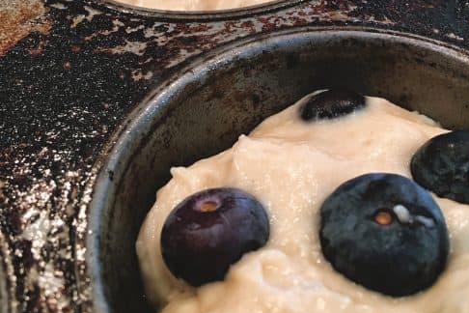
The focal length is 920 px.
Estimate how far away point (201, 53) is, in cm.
15.3
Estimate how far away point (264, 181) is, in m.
0.140
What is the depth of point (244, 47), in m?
0.154
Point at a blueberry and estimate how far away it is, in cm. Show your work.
Pixel: (384, 234)
Edge pixels: (326, 199), (442, 270)
Size in the image = sqrt((442 - 326)^2 + (270 - 199)^2) = 136 px
Actual size ≈ 1.9 cm
Distance = focal length * actual size / size in the image = 920 * 1.9 / 136 = 12.9 cm
